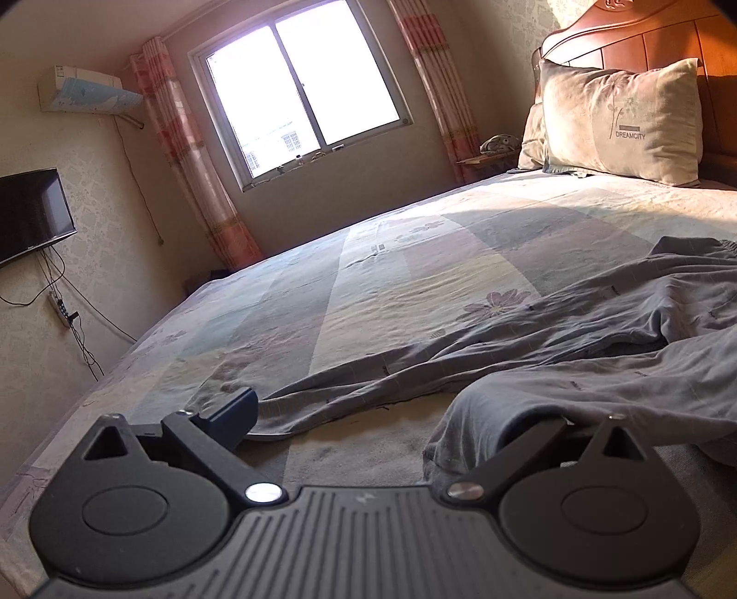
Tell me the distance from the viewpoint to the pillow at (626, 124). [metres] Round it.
Its depth is about 0.6 m.

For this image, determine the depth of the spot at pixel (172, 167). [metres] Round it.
2.2 m.

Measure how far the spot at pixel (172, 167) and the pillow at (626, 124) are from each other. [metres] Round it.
2.8 m

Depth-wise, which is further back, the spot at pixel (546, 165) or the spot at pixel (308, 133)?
I'd go with the spot at pixel (308, 133).

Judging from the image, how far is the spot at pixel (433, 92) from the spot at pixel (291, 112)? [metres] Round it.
About 1.1 m.

